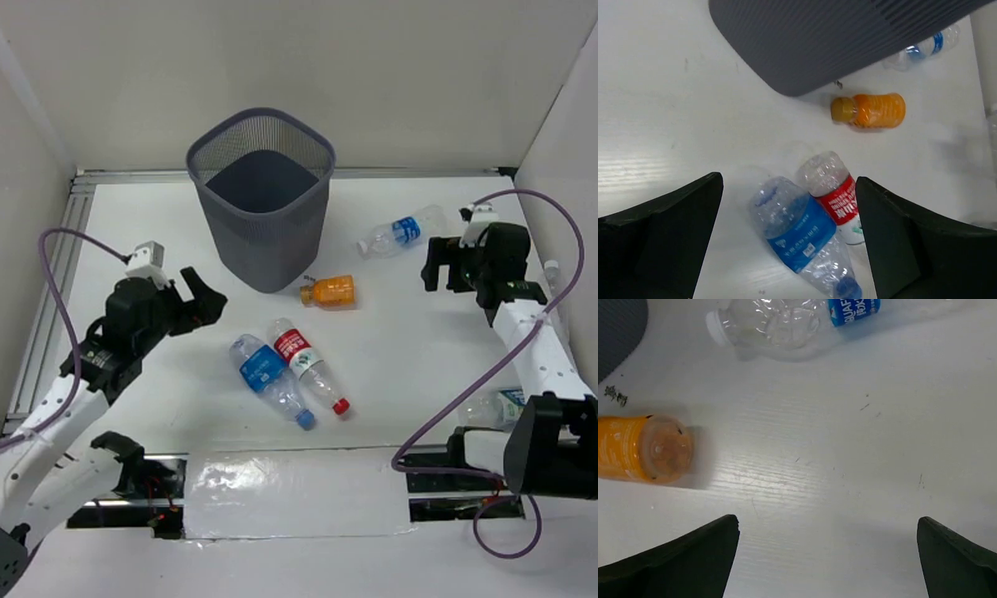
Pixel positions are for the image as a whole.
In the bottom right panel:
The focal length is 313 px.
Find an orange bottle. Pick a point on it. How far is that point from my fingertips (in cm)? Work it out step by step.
Where the fingertips would meet: pixel (826, 523), depth ≈ 14.9 cm
Orange bottle: pixel (629, 447), depth ≈ 24.6 cm
Ahead = object depth - fingertip depth = 24.6 - 14.9 = 9.7 cm
Right of the fingertips ≈ -16.1 cm
Down from the fingertips ≈ -4.7 cm
Distance = sqrt(ahead^2 + right^2 + down^2) = sqrt(9.7^2 + (-16.1)^2 + (-4.7)^2) = 19.4 cm
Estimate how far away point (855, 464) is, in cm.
29.0
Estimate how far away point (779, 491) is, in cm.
29.6
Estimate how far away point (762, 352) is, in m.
0.306
